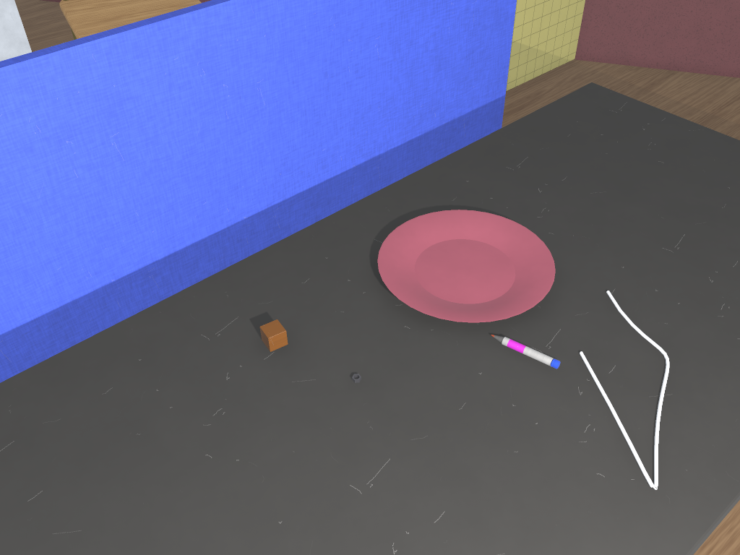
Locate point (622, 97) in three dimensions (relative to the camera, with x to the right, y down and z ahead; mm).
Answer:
(488, -348, 1389)

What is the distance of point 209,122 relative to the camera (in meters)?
1.142

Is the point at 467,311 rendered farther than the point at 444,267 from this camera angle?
No

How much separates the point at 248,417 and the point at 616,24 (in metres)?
2.789

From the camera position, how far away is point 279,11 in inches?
44.35

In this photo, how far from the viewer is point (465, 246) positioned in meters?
1.038

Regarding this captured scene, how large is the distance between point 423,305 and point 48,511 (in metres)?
0.487

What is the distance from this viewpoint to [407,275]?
98.6cm

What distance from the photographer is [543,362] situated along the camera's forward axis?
2.843 ft

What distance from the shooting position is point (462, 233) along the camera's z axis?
1.058 m

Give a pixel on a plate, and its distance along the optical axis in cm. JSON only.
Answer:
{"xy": [466, 266], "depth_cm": 100.5}

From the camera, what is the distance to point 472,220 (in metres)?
1.069

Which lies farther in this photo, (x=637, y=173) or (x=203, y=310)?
(x=637, y=173)

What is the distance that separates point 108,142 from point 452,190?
526 millimetres

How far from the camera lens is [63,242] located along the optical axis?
3.522ft

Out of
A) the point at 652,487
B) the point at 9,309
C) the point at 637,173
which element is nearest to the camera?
the point at 652,487

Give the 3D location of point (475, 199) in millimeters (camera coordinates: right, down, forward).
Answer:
(166, -124, 1136)

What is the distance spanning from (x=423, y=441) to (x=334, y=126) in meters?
0.722
